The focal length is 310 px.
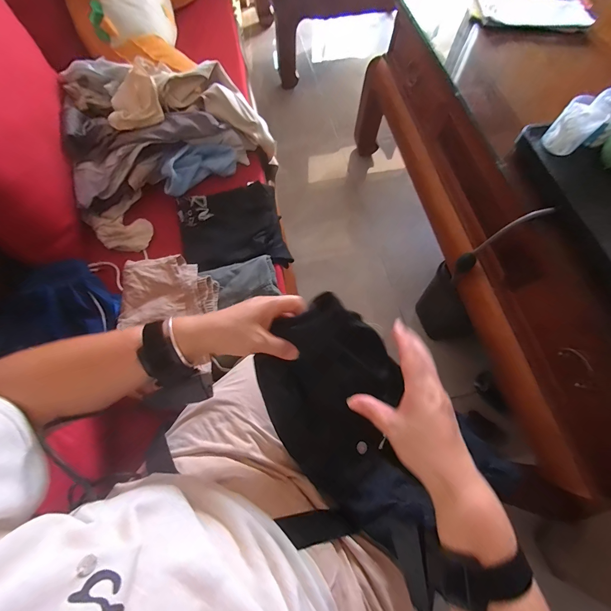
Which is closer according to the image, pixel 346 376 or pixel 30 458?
pixel 30 458

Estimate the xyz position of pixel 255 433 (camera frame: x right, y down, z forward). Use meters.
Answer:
(-0.068, 0.172, 0.412)

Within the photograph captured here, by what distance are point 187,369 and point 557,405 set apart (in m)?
0.715

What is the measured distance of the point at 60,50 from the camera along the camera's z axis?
38.21 inches

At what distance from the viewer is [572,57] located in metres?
0.796

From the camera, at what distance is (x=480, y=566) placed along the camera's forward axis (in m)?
0.230

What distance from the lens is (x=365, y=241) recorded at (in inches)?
50.04

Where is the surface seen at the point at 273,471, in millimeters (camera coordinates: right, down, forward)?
(-41, 215, 398)

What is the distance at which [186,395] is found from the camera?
1.107 ft

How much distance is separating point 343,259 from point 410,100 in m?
0.593

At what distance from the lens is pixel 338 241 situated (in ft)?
4.367

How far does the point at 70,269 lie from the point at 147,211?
0.701 ft

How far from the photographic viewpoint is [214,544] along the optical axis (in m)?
0.262

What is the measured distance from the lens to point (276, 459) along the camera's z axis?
16.02 inches

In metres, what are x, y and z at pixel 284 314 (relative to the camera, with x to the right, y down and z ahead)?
(-0.024, 0.010, 0.357)

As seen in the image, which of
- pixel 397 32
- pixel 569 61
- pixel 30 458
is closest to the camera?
pixel 30 458

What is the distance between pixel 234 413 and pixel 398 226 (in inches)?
39.64

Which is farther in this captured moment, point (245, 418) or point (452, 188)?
point (452, 188)

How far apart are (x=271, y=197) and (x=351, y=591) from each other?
70.8 cm

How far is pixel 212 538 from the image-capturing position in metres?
0.265

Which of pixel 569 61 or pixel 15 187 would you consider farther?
pixel 569 61

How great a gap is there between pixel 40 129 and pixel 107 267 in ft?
0.865

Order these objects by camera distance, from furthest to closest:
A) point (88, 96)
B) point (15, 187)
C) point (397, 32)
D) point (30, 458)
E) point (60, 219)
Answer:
point (397, 32)
point (88, 96)
point (60, 219)
point (15, 187)
point (30, 458)
